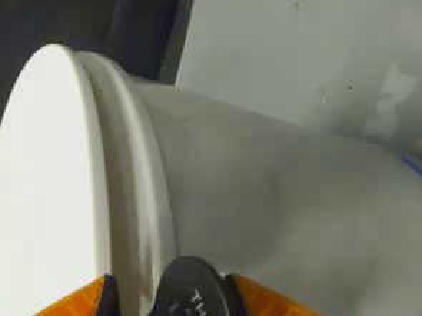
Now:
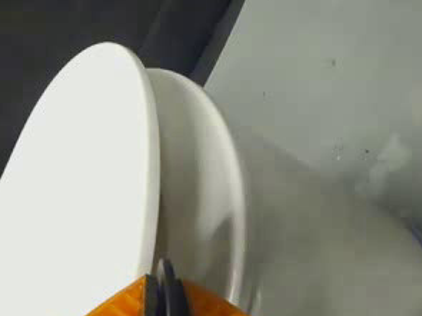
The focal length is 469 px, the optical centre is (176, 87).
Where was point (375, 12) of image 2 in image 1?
out of view
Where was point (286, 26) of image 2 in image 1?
out of view
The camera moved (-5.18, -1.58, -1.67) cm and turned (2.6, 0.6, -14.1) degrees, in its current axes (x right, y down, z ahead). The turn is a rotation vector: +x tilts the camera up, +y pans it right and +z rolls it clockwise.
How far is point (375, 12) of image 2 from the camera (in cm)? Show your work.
Same point in image 1: out of view, so can't triangulate
Depth ≈ 80.5 cm
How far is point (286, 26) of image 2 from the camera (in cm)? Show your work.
Same point in image 1: out of view, so can't triangulate
Depth ≈ 100.1 cm
